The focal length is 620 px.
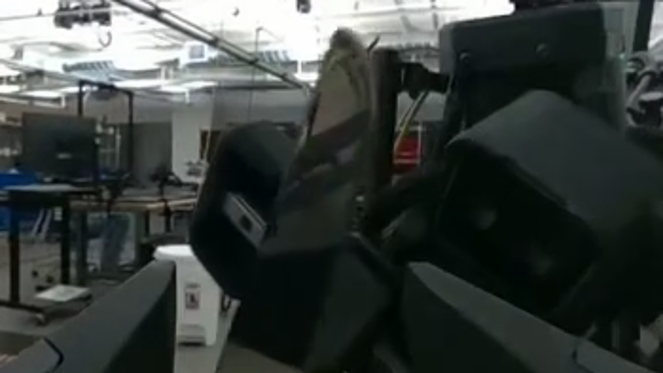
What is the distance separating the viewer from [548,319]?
0.167 meters

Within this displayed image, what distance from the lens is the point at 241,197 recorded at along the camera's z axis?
21.1cm

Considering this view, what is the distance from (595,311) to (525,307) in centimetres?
1.7

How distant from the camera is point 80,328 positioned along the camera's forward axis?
0.073 m

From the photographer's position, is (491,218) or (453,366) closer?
(453,366)

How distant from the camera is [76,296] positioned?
13.971ft

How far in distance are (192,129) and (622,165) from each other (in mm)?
5593

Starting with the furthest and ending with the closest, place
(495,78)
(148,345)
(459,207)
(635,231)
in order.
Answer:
(495,78) → (459,207) → (635,231) → (148,345)

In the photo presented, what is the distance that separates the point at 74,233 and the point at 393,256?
4840 mm

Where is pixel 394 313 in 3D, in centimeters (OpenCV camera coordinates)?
(1.7, 3.6, 17.9)

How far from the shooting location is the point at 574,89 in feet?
0.728

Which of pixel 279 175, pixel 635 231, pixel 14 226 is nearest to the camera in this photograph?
pixel 635 231

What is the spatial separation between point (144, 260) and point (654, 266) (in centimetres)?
447.9

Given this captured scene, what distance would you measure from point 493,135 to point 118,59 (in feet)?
18.932

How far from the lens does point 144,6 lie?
4.820 meters

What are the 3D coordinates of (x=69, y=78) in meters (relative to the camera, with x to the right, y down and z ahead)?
(-2.414, -0.997, 5.340)

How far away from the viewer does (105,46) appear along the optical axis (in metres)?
5.359

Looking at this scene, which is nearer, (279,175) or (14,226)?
(279,175)

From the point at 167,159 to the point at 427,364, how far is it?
563.0cm

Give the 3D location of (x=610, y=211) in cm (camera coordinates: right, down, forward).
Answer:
(6.3, 0.6, 15.3)

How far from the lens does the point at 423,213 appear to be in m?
0.186

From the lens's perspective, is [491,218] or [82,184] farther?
[82,184]

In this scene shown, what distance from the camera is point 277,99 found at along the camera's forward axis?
5753 millimetres
